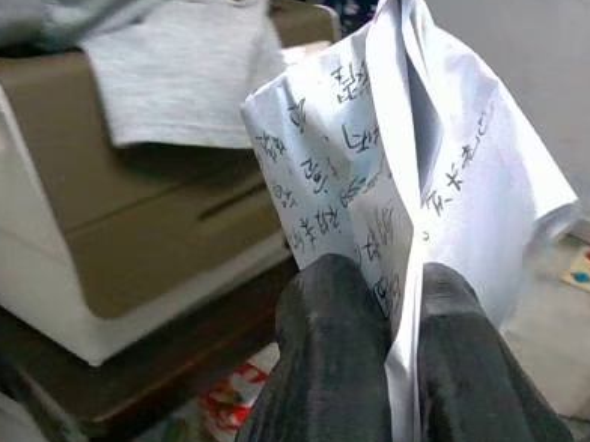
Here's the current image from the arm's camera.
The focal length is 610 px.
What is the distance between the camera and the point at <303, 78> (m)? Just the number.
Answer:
0.106
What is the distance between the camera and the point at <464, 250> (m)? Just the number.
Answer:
0.096
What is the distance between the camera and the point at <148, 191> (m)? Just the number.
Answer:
0.481
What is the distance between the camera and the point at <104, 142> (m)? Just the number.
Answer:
0.453
